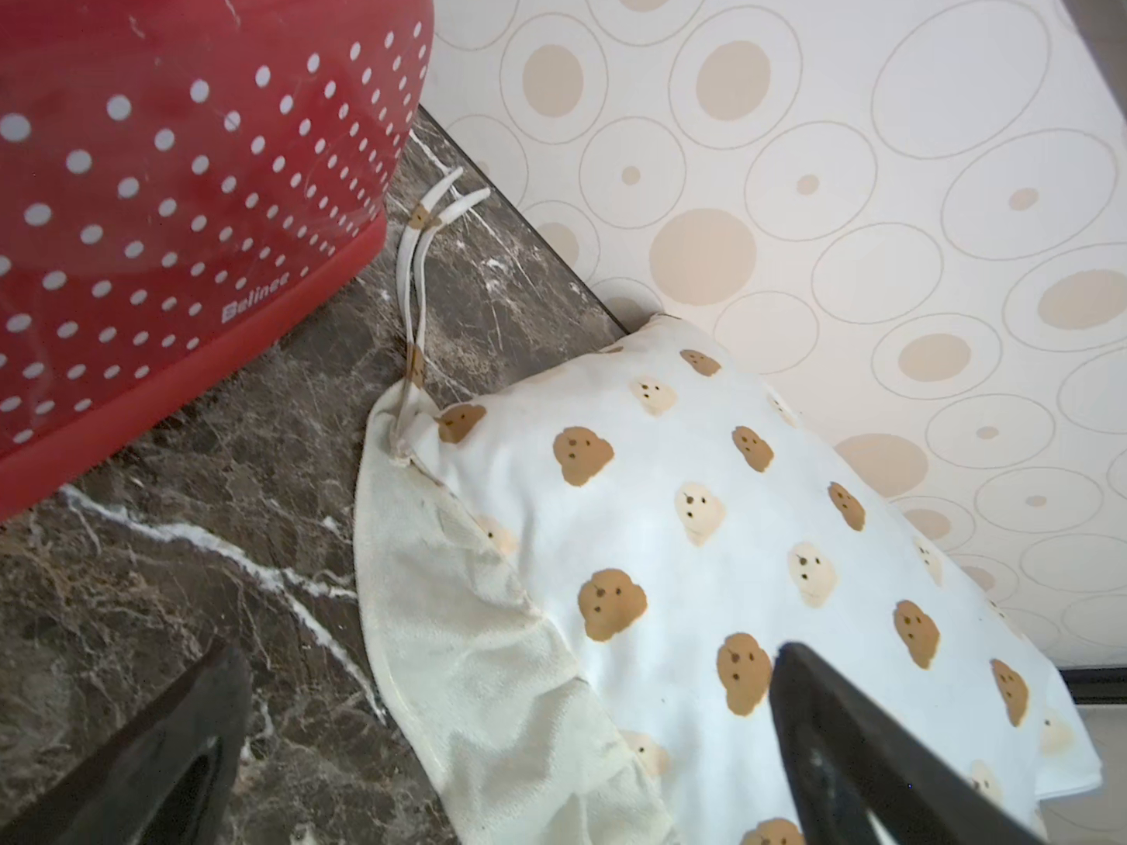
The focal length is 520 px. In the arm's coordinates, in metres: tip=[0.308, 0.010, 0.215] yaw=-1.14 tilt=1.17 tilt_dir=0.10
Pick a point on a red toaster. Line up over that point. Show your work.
Red toaster: at (91, 116)
Going straight down, the gripper lands at: (224, 717)
Offset right in the picture ≈ -0.103 m
Offset up in the picture ≈ 0.116 m
Picture right, in the arm's axes = (cos(yaw), sin(yaw)) = (cos(-1.14), sin(-1.14)) = (0.418, -0.909)
Picture up, in the arm's axes = (-sin(yaw), cos(yaw)) = (0.909, 0.418)
Move = offset right · picture right + offset up · picture up = -0.103 · (0.418, -0.909) + 0.116 · (0.909, 0.418) = (0.062, 0.142) m
Target = tip + move = (0.308, 0.010) + (0.062, 0.142) = (0.370, 0.152) m
Length of the move = √(0.062² + 0.142²) = 0.155 m
Already lined up (within 0.02 m)? 0.155 ≥ 0.02, so no
